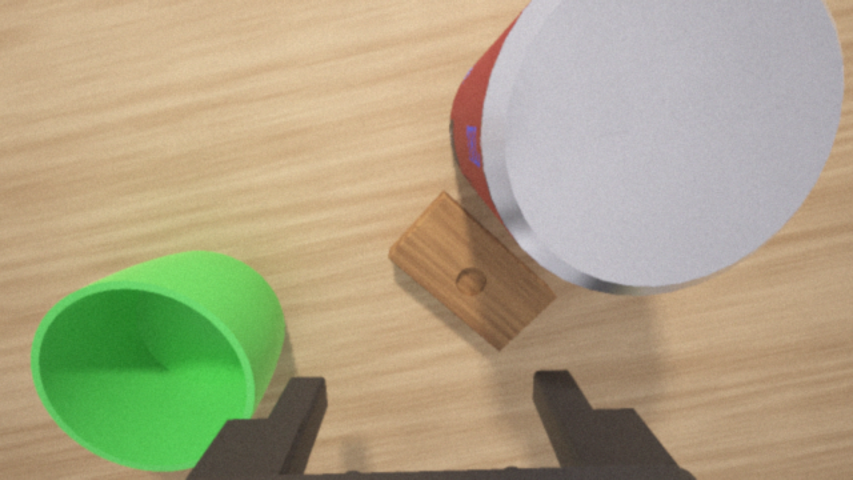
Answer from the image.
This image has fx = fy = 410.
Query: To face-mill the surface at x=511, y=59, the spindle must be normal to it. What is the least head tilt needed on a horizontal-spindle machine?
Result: about 45°
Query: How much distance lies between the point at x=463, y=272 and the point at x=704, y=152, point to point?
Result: about 12.1 centimetres
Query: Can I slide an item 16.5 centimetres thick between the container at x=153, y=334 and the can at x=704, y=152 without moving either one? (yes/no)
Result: no
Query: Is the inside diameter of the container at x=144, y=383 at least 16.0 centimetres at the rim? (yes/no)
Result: no
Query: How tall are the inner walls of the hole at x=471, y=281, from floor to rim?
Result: about 0.4 centimetres
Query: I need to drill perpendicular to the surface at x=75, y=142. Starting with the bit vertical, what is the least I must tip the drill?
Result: about 0°
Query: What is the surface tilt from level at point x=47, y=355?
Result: about 90°
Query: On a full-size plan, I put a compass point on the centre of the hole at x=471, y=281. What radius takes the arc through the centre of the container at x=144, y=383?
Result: about 13.5 centimetres
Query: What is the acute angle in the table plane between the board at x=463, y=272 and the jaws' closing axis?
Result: about 44°
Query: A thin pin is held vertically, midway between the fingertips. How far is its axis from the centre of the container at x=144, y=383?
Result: about 11.2 centimetres
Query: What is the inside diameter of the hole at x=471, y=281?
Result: about 1.4 centimetres
